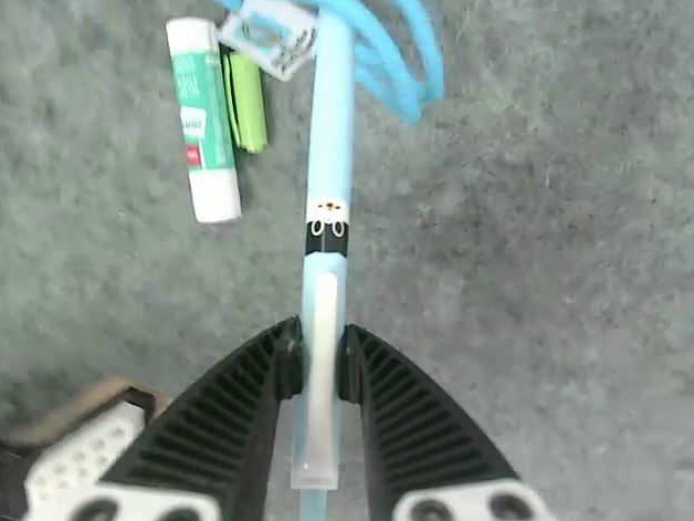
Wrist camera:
Pick the farther one: the pen at <329, 159> or the lime green marker at <248, 99>. Answer in a sentence.
Between the lime green marker at <248, 99> and the pen at <329, 159>, the one that lies farther from the camera is the lime green marker.
the pale barrel at <321, 364> or the surface at <271, 12> nearer to camera
Answer in a sentence.
The nearer to the camera, of the pale barrel at <321, 364> and the surface at <271, 12>, is the pale barrel at <321, 364>.
Tell me if the surface at <55, 178> is farther away than the surface at <579, 364>. Answer yes or no.
no
Check the photo: how much farther is the surface at <111, 351> than the surface at <276, 334>? Round it. Answer in a sentence.
The surface at <111, 351> sits deeper in the scene than the surface at <276, 334>, by 12 centimetres.
the surface at <407, 138> further than 52 centimetres from cam
Answer yes or no.
no
